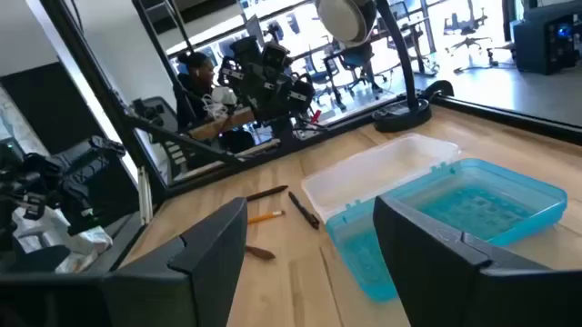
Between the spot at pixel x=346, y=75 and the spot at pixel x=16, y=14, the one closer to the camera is the spot at pixel x=16, y=14.
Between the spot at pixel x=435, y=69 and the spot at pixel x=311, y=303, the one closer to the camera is the spot at pixel x=311, y=303.
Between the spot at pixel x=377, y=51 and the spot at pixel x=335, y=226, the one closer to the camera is the spot at pixel x=335, y=226.
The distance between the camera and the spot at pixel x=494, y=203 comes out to 0.33 meters.
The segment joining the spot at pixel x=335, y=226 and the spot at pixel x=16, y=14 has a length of 3.53 meters.
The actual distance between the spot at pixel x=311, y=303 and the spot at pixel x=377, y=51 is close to 4.31 meters.
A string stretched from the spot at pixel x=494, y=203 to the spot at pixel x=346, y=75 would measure 4.11 meters.
